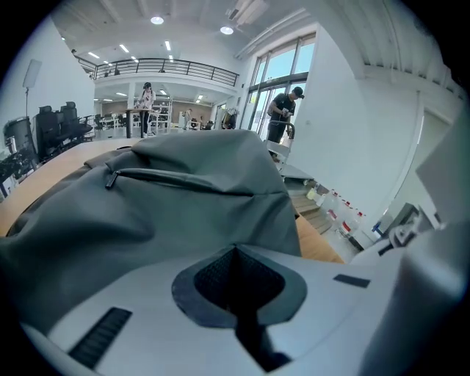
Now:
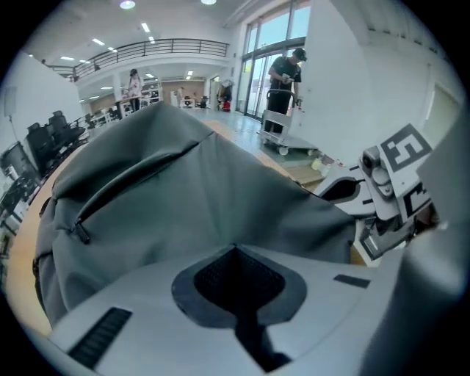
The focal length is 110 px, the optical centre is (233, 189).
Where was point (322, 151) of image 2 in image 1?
[318, 181]
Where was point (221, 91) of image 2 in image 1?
[226, 118]
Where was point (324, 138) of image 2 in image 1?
[320, 169]
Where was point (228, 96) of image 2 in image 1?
[232, 124]
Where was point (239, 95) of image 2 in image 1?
[242, 123]
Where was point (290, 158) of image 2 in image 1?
[286, 187]
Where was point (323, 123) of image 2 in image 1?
[319, 155]
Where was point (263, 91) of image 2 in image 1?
[264, 122]
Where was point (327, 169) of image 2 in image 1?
[322, 198]
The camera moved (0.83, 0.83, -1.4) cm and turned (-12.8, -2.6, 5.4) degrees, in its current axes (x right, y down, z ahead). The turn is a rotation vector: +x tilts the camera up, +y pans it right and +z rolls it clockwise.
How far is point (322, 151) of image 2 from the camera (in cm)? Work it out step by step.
Match in image 1: (318, 181)
Lens distortion: too large to triangulate
Depth by eye: about 169.9 cm
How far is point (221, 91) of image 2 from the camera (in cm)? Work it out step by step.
Match in image 1: (226, 118)
Lens distortion: too large to triangulate
Depth by eye: about 402.4 cm
